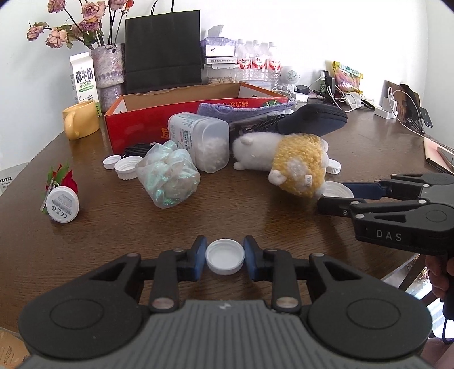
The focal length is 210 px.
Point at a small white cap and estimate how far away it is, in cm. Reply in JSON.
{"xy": [224, 255], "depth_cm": 13.7}
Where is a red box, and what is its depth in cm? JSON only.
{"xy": [146, 122], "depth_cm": 30.5}
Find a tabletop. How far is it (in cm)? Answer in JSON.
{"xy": [255, 220], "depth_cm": 19.7}
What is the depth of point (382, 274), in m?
0.136
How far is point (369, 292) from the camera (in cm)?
5.5
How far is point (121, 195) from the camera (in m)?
0.229
